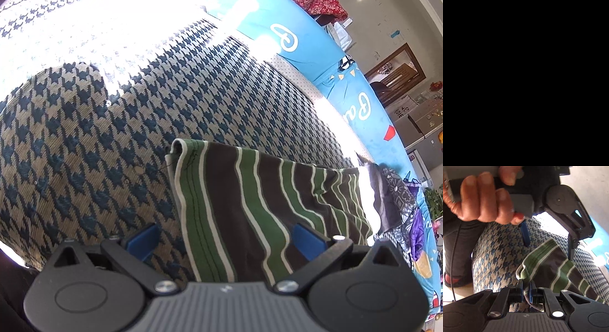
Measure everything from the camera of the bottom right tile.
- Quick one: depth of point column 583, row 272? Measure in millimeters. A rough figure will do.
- I'd say 312 mm.
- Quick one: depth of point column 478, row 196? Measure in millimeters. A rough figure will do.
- I'd say 105 mm.
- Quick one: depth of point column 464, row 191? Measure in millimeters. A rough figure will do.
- I'd say 90 mm.
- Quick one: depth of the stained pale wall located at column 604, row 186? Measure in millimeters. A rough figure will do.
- I'd say 769 mm.
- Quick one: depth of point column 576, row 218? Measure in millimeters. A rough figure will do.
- I'd say 145 mm.
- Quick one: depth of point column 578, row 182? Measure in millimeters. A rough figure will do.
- I'd say 767 mm.
